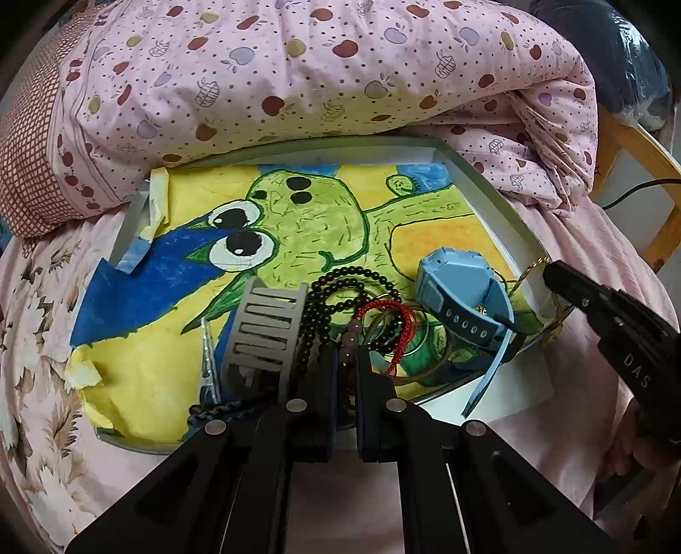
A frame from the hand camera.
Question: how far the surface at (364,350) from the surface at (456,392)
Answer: 8.0 cm.

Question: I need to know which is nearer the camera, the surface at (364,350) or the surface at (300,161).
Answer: The surface at (364,350).

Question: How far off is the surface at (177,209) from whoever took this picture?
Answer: 21.2 cm.

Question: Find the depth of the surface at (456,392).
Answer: 14.7 cm.

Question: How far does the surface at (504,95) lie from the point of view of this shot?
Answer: 21.8 cm.

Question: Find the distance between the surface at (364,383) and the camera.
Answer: 9.3 cm.

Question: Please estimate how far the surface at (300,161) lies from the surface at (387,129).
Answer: 9.9 cm.

